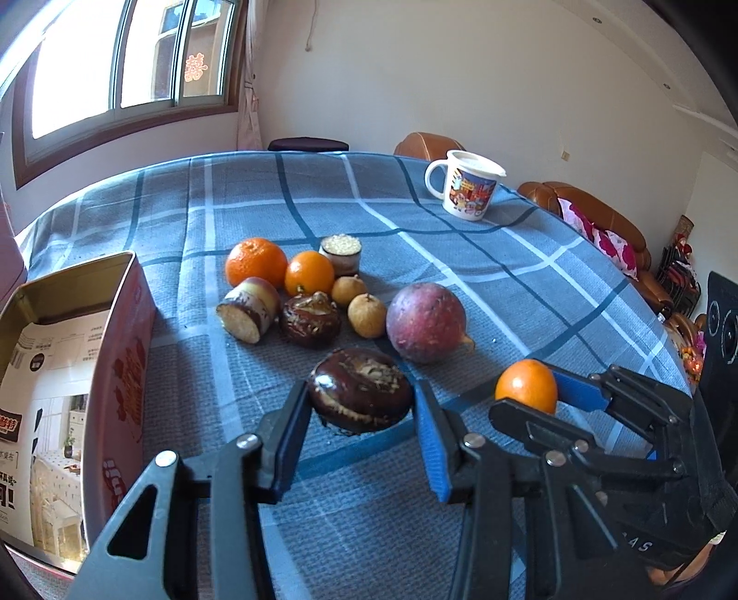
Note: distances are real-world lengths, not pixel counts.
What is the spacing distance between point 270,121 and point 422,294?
260.1 centimetres

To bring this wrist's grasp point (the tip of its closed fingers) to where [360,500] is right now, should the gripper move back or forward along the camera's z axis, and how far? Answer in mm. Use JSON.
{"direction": "back", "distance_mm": 21}

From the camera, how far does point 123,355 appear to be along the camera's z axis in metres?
0.11

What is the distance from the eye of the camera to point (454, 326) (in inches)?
6.13

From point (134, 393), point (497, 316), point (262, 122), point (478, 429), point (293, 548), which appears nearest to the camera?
point (293, 548)

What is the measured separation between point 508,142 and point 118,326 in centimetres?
280.7

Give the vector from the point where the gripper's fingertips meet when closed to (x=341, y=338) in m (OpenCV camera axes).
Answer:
(-0.013, -0.020, 0.055)

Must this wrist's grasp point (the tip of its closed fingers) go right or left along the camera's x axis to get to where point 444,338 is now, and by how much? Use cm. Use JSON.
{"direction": "right", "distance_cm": 4.8}

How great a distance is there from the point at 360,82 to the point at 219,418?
2.55 m

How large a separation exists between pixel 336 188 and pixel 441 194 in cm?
18.2

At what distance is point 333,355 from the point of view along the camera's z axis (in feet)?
0.39

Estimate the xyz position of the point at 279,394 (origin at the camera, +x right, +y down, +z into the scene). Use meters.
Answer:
(-0.045, 0.043, 0.146)

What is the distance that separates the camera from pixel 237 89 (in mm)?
1511

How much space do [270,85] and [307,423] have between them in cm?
269.6

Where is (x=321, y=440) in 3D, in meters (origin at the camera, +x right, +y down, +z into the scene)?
(-0.020, 0.062, 0.131)

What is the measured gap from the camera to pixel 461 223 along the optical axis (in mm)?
400

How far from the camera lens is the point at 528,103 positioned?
1.63 metres

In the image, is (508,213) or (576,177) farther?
(576,177)

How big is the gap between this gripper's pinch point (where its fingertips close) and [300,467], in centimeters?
4.8

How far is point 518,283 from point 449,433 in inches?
10.61

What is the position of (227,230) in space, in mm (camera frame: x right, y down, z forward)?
(-142, -91, 267)

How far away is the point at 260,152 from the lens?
0.35m

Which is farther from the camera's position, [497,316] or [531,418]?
[497,316]

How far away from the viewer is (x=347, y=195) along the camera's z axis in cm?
38.4

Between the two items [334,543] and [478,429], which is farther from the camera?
[478,429]

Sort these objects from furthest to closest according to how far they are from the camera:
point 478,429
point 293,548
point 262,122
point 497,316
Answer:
1. point 262,122
2. point 497,316
3. point 478,429
4. point 293,548

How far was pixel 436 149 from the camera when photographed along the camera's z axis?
3.953 ft
